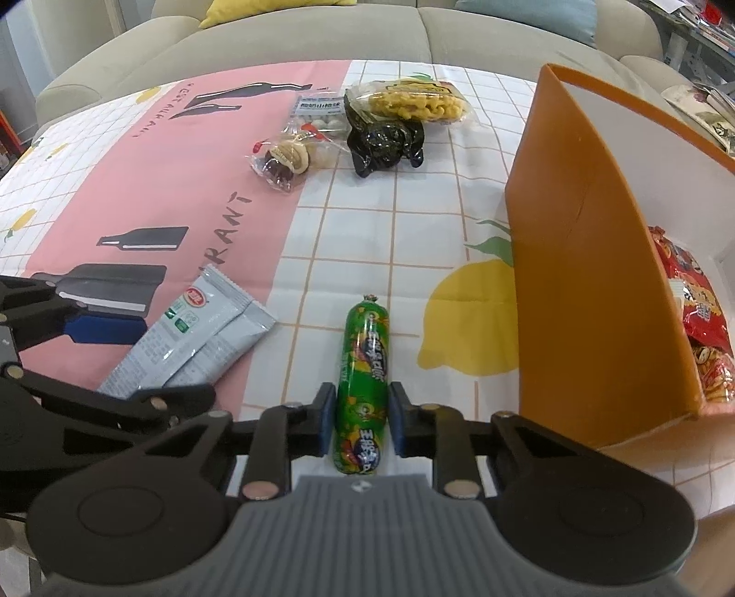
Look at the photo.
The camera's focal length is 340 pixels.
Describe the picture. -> A black gripper is positioned around a green wrapped tube on a patterned tablecloth, with snack packets, an orange box and a sofa nearby.
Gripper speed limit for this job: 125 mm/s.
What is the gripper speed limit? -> The gripper speed limit is 125 mm/s.
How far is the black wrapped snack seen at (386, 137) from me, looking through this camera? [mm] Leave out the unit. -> 247
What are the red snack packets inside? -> The orange box
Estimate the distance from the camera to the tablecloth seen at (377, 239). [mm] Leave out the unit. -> 224
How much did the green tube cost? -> Can't tell from the photo
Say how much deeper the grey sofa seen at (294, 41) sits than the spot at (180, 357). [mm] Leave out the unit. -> 316
